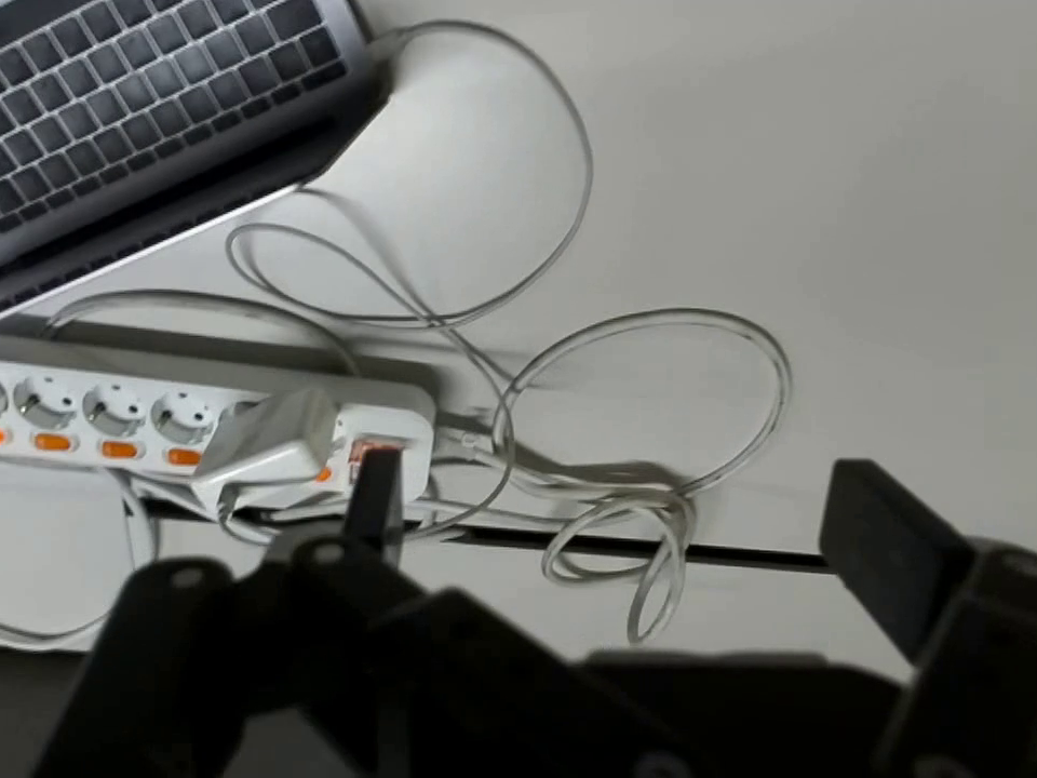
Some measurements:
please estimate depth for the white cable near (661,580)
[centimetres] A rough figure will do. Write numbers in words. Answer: Sixty-five centimetres
